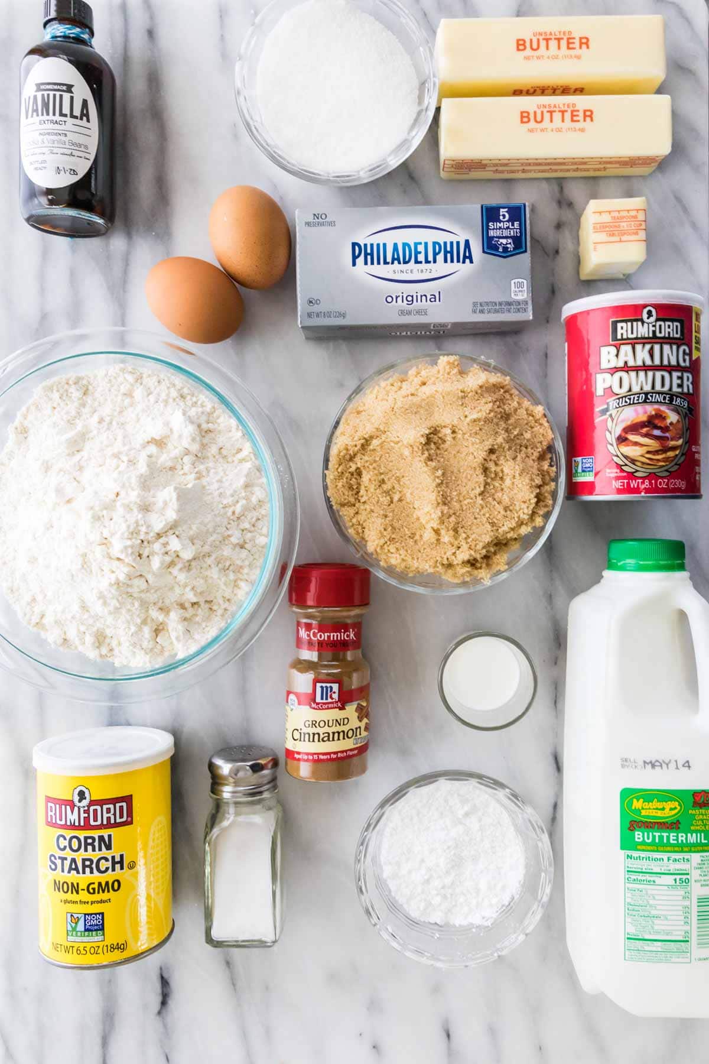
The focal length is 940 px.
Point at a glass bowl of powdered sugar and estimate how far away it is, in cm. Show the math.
Position in the image: (453, 868)
Opposite edges: (359, 840), (549, 896)
Size in pixels = √((549 - 359)² + (896 - 840)²) = 198 px
True size ≈ 10.3 cm
Distance = focal length · true size / size in pixels = 940 · 10.3 / 198 = 48.9 cm
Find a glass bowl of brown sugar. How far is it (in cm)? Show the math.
Position in the image: (444, 473)
Opposite edges: (328, 437), (560, 508)
Size in pixels = √((560 - 328)² + (508 - 437)²) = 243 px
True size ≈ 11.9 cm
Distance = focal length · true size / size in pixels = 940 · 11.9 / 243 = 46.0 cm
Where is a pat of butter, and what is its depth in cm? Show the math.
Position in the image: (553, 135)
Opposite edges: (438, 139), (670, 133)
Size in pixels = √((670 - 438)² + (139 - 133)²) = 232 px
True size ≈ 12.1 cm
Distance = focal length · true size / size in pixels = 940 · 12.1 / 232 = 49.0 cm
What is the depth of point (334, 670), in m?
0.481
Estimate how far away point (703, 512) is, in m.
0.517
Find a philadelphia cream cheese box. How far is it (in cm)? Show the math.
Position in the image: (412, 269)
Opposite edges: (298, 276), (529, 265)
Size in pixels = √((529 - 298)² + (276 - 265)²) = 231 px
True size ≈ 12.0 cm
Distance = focal length · true size / size in pixels = 940 · 12.0 / 231 = 48.8 cm
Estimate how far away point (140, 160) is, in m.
0.520
